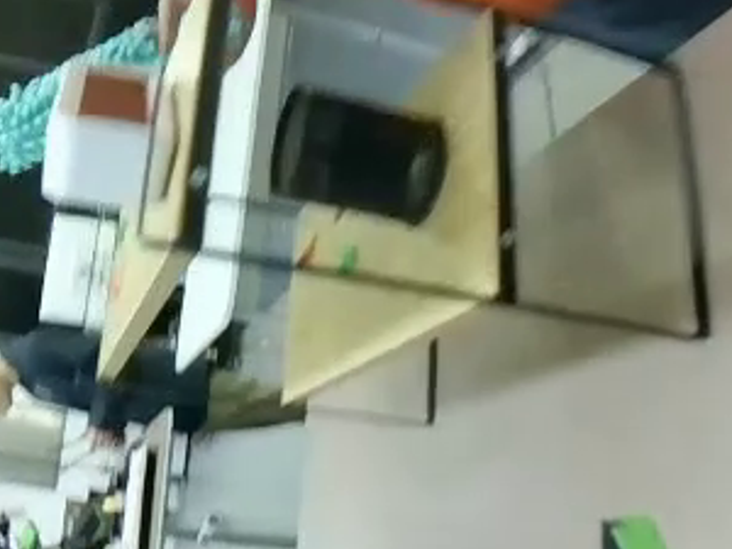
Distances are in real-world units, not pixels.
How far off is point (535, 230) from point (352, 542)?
18.68 inches

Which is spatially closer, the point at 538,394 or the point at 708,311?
the point at 708,311

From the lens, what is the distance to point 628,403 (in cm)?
60.4

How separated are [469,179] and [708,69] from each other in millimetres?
203

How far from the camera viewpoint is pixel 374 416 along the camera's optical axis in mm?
1027

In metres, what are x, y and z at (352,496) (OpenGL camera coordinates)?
(-0.016, -0.271, -1.048)

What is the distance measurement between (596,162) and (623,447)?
9.18 inches

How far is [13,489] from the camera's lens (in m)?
5.146

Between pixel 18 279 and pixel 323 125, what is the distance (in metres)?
5.532

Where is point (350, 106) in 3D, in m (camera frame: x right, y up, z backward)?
(-0.010, 0.111, -0.572)

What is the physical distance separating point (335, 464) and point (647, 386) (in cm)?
61.1

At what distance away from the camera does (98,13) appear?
6040 millimetres

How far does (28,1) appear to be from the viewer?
5821 mm

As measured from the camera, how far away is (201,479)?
341.0 cm

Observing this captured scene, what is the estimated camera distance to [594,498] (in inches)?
24.38

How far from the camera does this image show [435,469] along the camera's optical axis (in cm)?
85.9

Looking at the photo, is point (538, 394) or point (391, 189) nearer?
point (391, 189)

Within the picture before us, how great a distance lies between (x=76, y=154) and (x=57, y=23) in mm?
6059

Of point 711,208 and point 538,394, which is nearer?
point 711,208

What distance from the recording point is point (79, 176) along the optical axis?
1.630 feet

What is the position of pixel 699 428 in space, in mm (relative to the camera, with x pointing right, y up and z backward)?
(214, -98, -530)
